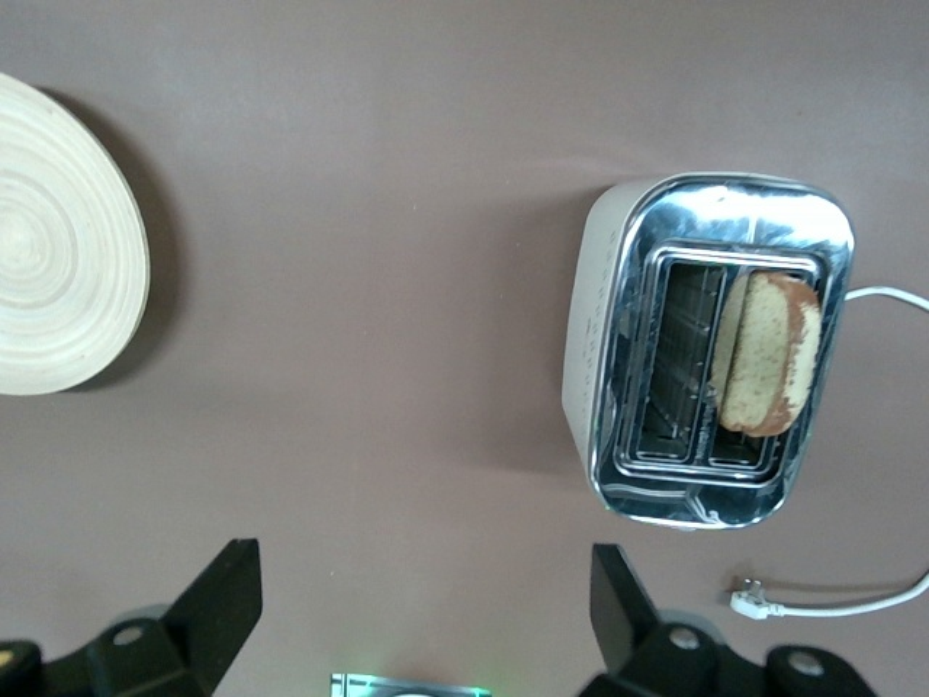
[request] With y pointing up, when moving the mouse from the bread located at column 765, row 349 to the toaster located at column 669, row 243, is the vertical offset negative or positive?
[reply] positive
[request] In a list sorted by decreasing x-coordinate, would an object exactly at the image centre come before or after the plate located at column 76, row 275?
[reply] before
